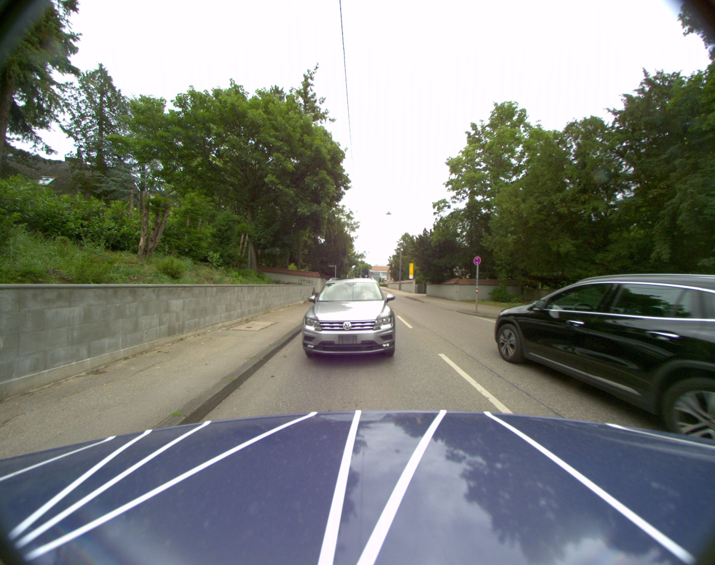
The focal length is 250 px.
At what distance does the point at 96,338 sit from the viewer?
3.73m

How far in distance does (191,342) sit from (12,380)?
10.0ft

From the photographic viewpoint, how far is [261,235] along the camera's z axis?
1704 cm

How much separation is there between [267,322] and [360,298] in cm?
446

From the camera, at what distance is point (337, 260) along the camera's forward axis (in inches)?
971

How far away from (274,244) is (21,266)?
1423 centimetres

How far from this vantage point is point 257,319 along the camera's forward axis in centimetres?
962

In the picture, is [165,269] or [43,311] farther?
[165,269]

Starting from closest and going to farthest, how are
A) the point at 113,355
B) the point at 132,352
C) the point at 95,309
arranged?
1. the point at 95,309
2. the point at 113,355
3. the point at 132,352

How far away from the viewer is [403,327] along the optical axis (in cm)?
897

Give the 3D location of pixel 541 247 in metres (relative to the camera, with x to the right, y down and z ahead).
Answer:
(9.85, -2.03, 13.53)

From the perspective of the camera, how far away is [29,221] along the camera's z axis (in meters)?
5.89

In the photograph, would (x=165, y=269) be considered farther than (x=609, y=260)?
No

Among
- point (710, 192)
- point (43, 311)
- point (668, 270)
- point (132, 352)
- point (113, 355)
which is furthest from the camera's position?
point (668, 270)

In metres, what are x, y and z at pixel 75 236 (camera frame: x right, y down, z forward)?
(-7.61, -1.32, 6.75)

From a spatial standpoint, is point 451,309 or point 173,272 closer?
point 173,272

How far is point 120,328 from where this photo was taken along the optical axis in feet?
13.5

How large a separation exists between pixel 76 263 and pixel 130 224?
3.17m

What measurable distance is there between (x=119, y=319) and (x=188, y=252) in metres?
6.40

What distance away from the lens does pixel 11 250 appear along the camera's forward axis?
177 inches

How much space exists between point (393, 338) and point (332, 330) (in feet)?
3.71

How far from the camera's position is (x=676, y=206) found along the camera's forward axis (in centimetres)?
816

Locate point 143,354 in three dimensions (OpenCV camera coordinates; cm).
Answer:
(-394, 127, 460)
